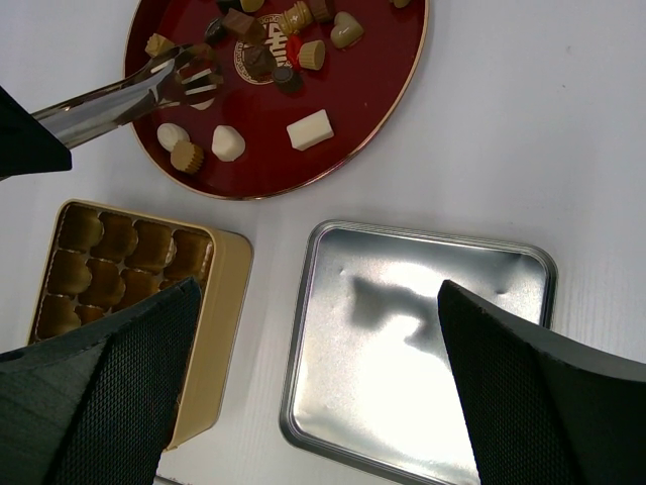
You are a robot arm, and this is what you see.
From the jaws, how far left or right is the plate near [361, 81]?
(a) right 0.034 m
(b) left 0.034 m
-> a
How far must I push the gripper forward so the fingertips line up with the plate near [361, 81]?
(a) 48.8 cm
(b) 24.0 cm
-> b
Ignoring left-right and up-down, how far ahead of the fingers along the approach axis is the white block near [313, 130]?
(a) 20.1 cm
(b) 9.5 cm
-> a
